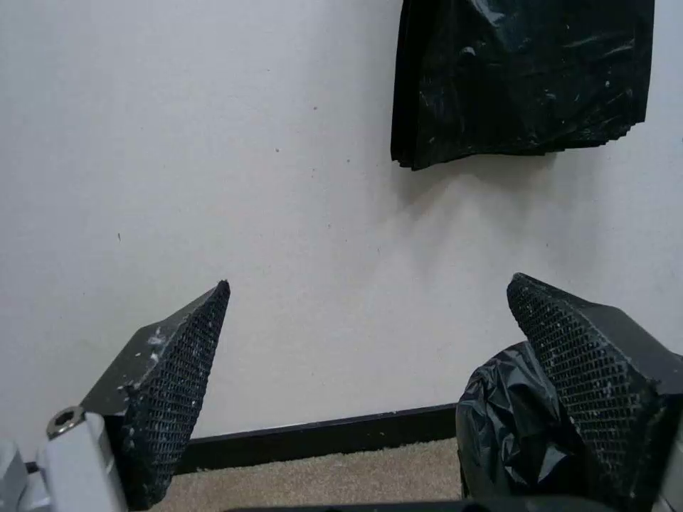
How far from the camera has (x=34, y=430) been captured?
612mm

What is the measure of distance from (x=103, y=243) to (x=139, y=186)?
0.099m

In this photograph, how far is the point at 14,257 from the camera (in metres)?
0.536

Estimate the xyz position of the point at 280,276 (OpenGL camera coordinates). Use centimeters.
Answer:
(-10.0, -2.1, -56.9)

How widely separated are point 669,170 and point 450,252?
1.164 feet

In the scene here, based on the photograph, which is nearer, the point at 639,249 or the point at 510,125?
the point at 510,125

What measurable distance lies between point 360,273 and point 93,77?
432mm

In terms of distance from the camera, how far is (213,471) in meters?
0.641

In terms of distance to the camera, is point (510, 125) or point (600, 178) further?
point (600, 178)

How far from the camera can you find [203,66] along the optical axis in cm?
46.1

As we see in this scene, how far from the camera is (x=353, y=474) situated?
61.0 centimetres

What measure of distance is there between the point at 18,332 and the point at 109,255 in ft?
0.639

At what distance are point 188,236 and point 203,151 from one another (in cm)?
10.7

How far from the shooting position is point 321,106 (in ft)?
1.604

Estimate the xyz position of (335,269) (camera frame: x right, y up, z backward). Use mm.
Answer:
(-10, -11, -570)

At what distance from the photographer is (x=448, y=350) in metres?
0.617

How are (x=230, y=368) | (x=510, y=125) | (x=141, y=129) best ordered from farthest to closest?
(x=230, y=368)
(x=141, y=129)
(x=510, y=125)

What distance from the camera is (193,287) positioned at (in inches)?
22.08

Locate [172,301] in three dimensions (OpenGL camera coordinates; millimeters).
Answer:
(-278, -52, -566)

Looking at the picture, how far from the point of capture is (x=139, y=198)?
51.7 centimetres

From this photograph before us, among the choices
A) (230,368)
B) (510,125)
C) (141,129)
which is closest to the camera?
(510,125)

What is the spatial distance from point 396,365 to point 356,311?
0.109m

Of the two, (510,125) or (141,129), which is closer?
(510,125)
